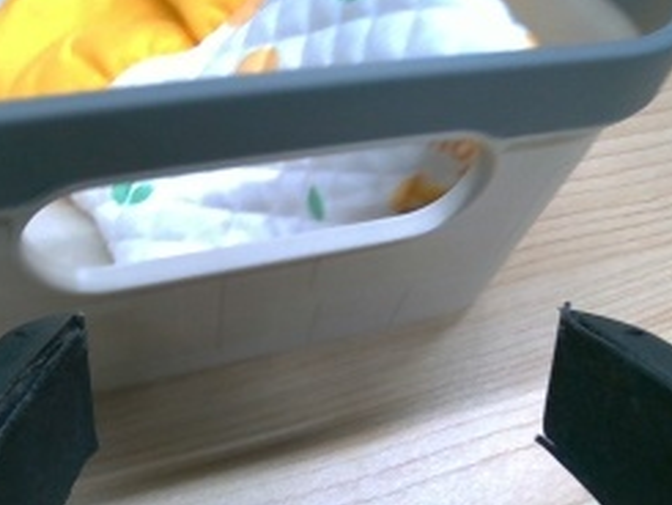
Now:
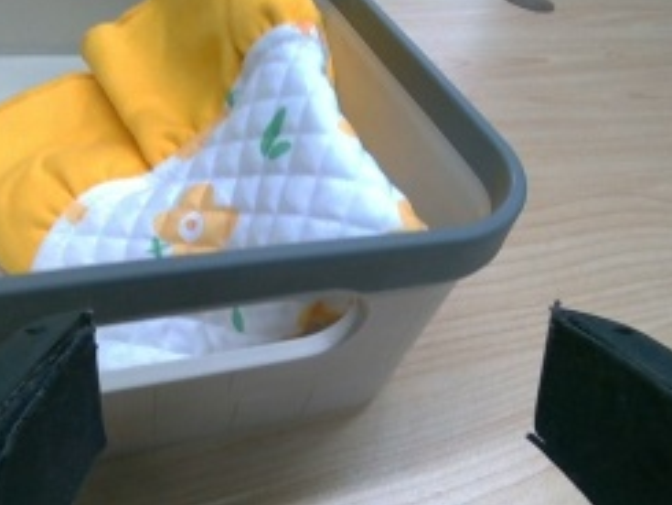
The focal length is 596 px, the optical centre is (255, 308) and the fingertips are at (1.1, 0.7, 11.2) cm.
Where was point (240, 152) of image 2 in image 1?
[308, 1]
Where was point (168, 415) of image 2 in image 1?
[237, 319]
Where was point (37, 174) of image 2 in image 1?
[66, 58]
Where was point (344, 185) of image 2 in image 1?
[452, 16]
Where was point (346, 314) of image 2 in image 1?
[460, 180]
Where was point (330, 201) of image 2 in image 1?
[435, 37]
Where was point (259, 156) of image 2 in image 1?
[334, 0]
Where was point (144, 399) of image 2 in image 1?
[208, 295]
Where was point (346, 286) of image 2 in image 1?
[471, 127]
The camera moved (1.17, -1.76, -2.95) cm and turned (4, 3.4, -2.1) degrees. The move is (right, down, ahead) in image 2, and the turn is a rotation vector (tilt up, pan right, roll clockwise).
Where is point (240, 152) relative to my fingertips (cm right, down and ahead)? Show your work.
Same point in image 1: (308, 1)
Lens distortion: small
Without the rotation = (308, 1) rotated by (-4, -3.4, 2.1) degrees = (281, 54)
Parallax in y = 54 - 152 = -98 px
Pixels from centre = 54 - 308 = -254 px
Depth = (focal length · move down - pixels from centre · move ahead) / parallax = (596 · (-1.76) - (-254) · (-2.95)) / (-98) = (-1048.96 - 749.3) / (-98) = -1798.26 / (-98) = 18.3 cm
Right of the camera = (x - centre x) · depth / focal length = (240 - 255) · 18.3 / 596 = -0.5 cm
Down from the camera = (y - centre y) · depth / focal length = (152 - 308) · 18.3 / 596 = -4.8 cm
Offset = (right, down, depth) - fingertips = (-0.5, -4.8, 18.3) - (1.1, 0.7, 11.2) = (-1.6, -5.5, 7.1) cm
Would the fingertips close on that exact spot? no
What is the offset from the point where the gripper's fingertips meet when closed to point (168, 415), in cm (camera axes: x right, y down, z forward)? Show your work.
Same point in image 1: (237, 319)
Lens distortion: small
Without the rotation = (237, 319) rotated by (-4, -3.4, 2.1) degrees = (200, 360)
Parallax in y = 360 - 415 = -55 px
Pixels from centre = 360 - 308 = 52 px
Depth = (focal length · move down - pixels from centre · move ahead) / parallax = (596 · (-1.76) - 52 · (-2.95)) / (-55) = (-1048.96 - (-153.4)) / (-55) = -895.56 / (-55) = 16.3 cm
Right of the camera = (x - centre x) · depth / focal length = (168 - 255) · 16.3 / 596 = -2.4 cm
Down from the camera = (y - centre y) · depth / focal length = (415 - 308) · 16.3 / 596 = 2.9 cm
Offset = (right, down, depth) - fingertips = (-2.4, 2.9, 16.3) - (1.1, 0.7, 11.2) = (-3.5, 2.2, 5.1) cm
Would the fingertips close on that exact spot? no
